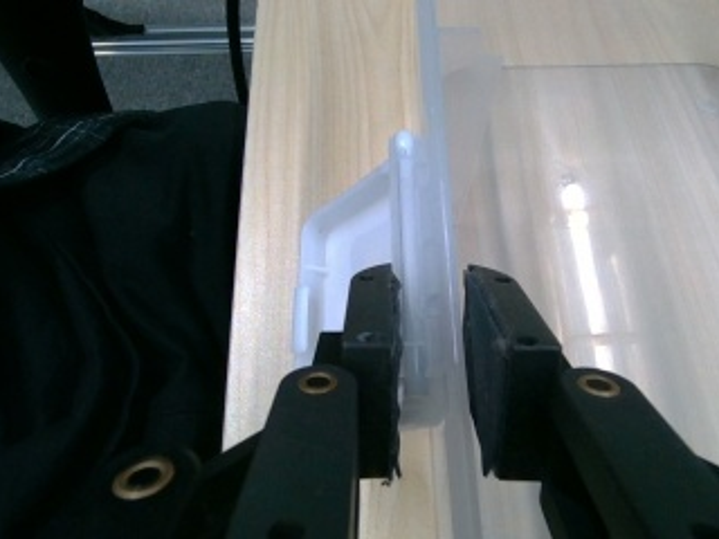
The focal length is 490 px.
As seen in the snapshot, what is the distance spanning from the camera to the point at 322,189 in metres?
0.227

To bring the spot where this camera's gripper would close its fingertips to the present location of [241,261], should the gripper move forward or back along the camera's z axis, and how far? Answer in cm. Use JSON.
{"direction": "forward", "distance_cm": 10.2}

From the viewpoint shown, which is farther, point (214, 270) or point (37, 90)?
point (37, 90)

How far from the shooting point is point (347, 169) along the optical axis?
9.11 inches

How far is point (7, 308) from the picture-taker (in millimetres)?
260

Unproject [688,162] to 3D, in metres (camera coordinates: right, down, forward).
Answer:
(0.155, -0.050, 0.222)

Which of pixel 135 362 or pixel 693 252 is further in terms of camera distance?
pixel 135 362

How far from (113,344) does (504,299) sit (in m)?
0.244

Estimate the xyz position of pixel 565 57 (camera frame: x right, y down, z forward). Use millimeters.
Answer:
(109, -113, 253)

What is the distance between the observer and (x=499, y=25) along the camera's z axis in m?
0.265

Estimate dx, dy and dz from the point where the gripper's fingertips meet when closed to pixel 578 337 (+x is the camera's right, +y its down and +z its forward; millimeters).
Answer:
(73, 21, 79)

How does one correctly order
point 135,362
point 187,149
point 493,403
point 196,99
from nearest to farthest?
point 493,403 < point 135,362 < point 187,149 < point 196,99

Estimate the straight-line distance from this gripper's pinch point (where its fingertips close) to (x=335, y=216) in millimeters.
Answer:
70

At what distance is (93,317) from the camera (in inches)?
10.63

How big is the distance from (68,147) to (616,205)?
30.8cm

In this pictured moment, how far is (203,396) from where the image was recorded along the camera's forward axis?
0.892ft

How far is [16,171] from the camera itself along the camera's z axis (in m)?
0.286

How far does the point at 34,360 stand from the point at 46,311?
2.7 cm

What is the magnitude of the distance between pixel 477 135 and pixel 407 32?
3.13 inches

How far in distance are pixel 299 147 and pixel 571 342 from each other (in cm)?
15.2

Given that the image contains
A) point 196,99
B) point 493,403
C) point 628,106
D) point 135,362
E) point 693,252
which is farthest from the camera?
point 196,99

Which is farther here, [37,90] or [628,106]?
[37,90]

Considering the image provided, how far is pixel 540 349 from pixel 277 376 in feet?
0.449

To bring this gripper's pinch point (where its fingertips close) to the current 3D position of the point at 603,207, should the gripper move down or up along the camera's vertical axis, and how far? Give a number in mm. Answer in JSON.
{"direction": "up", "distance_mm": 34}

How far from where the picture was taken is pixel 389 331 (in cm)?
7.7

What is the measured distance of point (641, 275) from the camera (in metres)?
0.200

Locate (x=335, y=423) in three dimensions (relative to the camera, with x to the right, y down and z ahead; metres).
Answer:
(-0.003, 0.019, 0.062)
